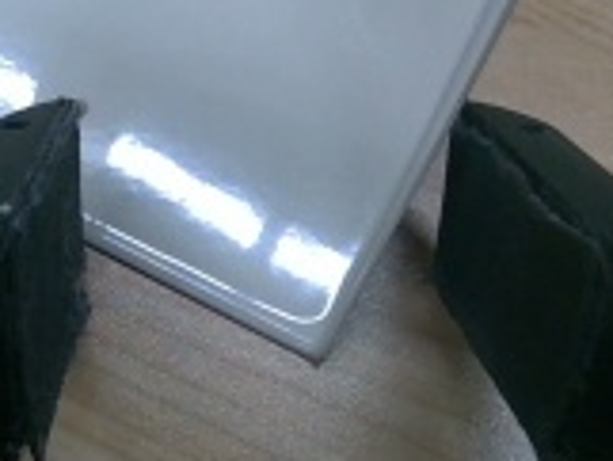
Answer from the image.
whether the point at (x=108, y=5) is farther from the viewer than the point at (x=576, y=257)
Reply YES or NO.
YES
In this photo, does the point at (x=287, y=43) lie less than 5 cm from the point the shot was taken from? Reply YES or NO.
NO
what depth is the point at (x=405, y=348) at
10.8 cm
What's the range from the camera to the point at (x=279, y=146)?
11.7 cm
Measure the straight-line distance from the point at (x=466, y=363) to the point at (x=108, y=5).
7.3 cm
